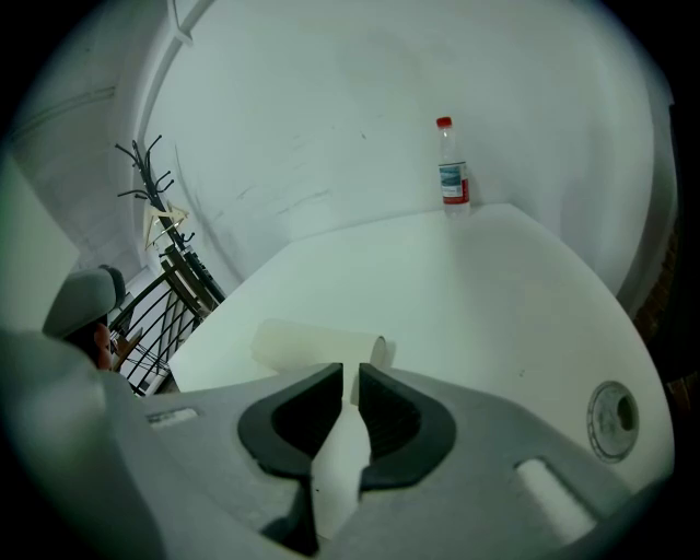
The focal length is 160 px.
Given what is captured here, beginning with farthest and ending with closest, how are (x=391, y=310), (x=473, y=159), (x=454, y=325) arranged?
(x=473, y=159), (x=391, y=310), (x=454, y=325)

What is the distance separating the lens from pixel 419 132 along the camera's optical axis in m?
0.336

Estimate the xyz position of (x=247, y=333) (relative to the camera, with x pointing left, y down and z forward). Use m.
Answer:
(0.196, 0.104, 0.276)

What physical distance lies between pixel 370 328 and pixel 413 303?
0.223 feet

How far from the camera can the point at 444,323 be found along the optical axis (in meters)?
0.173

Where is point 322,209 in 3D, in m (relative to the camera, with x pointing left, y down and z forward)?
(0.106, -0.252, 0.575)

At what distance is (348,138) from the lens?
40.2cm

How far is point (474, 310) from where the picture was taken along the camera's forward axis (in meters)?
0.169

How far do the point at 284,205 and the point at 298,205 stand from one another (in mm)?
67

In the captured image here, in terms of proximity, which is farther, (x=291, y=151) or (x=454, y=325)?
(x=291, y=151)

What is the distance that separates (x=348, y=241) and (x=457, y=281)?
0.322 m

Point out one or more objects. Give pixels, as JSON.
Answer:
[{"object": "closed tube", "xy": [301, 346]}]

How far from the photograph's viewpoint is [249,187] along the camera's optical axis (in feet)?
2.002

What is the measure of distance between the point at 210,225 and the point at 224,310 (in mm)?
872

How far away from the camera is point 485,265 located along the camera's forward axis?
8.45 inches

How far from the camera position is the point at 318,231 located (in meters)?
0.638

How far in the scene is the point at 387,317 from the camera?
8.28 inches

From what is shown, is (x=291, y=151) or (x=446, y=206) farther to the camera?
(x=291, y=151)
